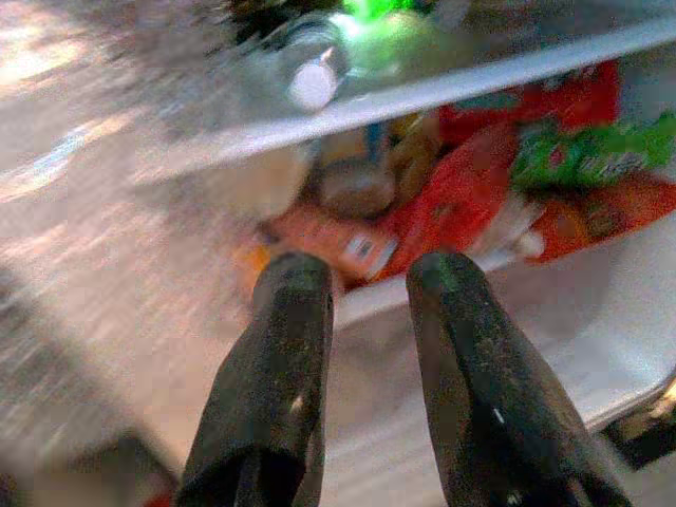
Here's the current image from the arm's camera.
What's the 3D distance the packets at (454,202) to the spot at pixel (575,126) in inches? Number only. 6.3
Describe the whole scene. Two dark gripper fingers reach towards a white shelf or bin holding a jumble of colourful packets and containers. More items sit on a level above. The picture is blurred, especially on the left side.
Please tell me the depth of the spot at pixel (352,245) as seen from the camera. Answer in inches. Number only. 19.1
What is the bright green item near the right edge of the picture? A shiny green packet
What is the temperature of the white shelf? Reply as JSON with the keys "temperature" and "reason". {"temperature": null, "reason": "The photo doesn't show how warm or cold the shelf is."}
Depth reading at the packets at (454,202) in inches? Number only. 18.8
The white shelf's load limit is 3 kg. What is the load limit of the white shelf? 3 kg
